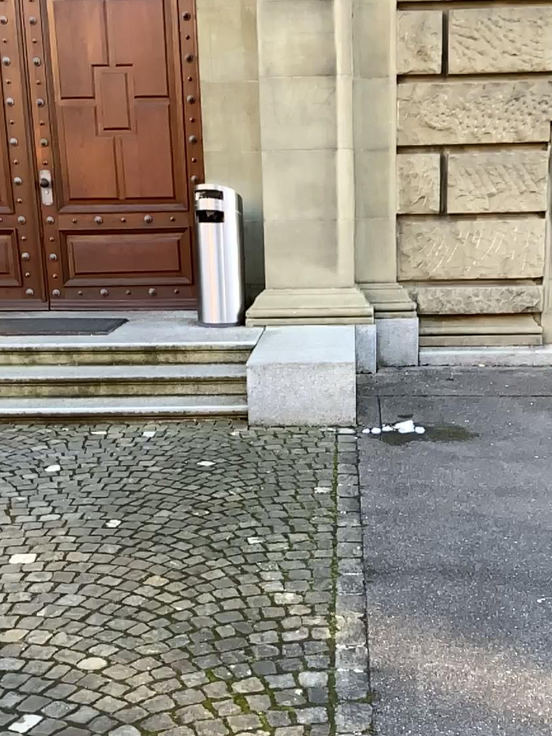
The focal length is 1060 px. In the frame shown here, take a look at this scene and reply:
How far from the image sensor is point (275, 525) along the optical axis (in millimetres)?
4686

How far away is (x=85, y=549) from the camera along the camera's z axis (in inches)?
177

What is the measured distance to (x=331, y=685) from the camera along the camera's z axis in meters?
3.30

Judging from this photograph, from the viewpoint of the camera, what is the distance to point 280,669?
342 centimetres

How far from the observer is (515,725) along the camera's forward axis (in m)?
3.02

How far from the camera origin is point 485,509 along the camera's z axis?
15.9 ft

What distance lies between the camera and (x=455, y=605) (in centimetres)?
385

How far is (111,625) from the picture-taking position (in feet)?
12.4
